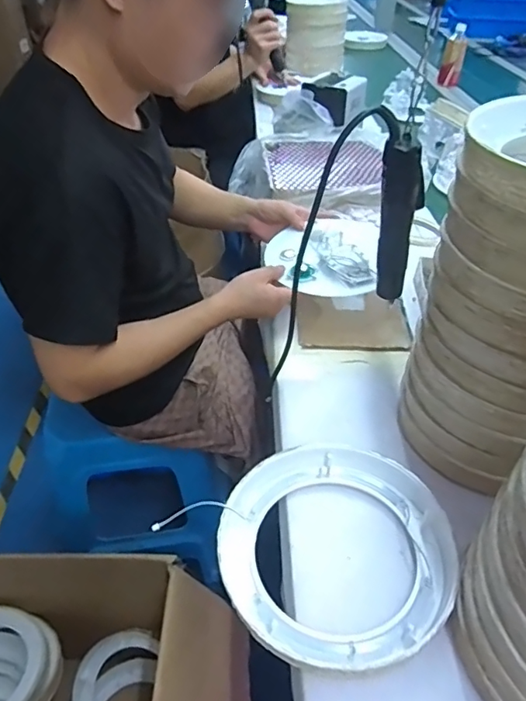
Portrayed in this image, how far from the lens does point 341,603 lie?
473 millimetres

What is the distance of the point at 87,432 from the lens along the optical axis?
96.1 centimetres

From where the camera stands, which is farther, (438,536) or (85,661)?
(85,661)

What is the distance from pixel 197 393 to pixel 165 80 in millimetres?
462

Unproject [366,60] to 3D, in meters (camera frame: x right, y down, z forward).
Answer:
(0.499, -1.399, 2.468)

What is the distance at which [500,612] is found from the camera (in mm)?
364

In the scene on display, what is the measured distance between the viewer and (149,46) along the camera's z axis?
571 mm

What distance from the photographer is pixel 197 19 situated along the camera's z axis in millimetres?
557

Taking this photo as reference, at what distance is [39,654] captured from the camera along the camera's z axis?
886 millimetres

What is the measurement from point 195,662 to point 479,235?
2.237 ft

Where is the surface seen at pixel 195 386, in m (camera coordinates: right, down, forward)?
(-0.112, 0.060, 0.852)

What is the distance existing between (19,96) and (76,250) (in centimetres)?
19.4

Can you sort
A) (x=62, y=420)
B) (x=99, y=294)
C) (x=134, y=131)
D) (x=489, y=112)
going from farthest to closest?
(x=62, y=420)
(x=134, y=131)
(x=99, y=294)
(x=489, y=112)

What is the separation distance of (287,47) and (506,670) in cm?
218.3

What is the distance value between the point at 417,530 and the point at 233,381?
44.2 centimetres

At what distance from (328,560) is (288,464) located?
104mm

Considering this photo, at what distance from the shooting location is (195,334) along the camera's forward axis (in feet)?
2.271

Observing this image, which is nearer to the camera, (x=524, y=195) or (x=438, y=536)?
(x=524, y=195)

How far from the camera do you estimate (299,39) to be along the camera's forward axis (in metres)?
1.974

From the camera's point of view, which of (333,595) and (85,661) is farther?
(85,661)

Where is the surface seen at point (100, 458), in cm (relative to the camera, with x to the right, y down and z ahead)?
(-30.8, 20.5, 97.2)

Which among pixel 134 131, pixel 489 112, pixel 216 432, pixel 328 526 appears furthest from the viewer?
pixel 216 432

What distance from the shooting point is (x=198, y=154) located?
1616 millimetres
